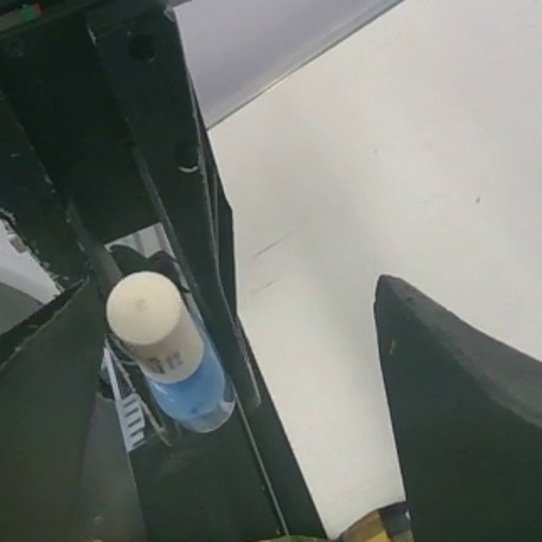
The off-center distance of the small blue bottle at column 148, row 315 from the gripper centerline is 0.7 in to the left.
